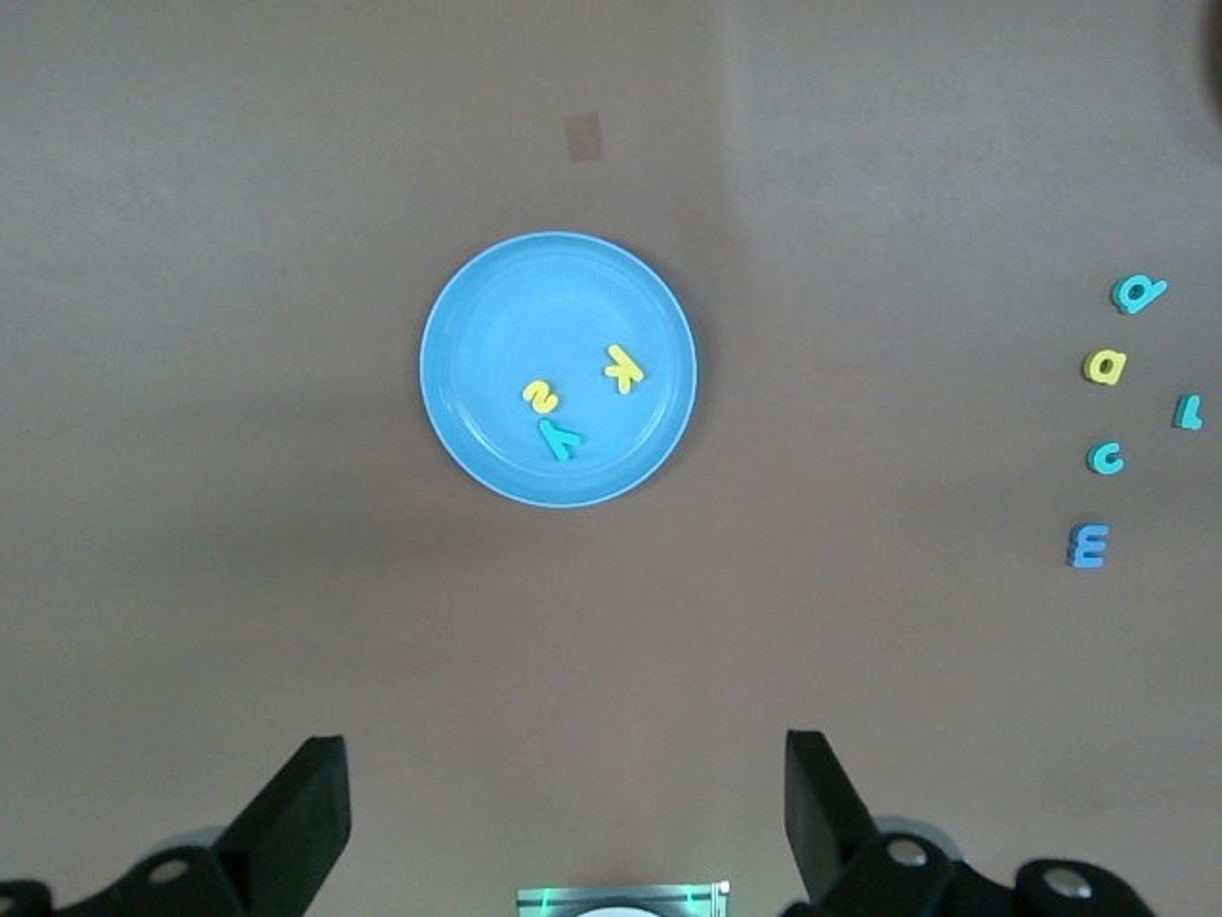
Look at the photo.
Would a ruler show the blue plate as wider than 0.14 m?
yep
What's the depth to the blue plate?
That's 0.536 m.
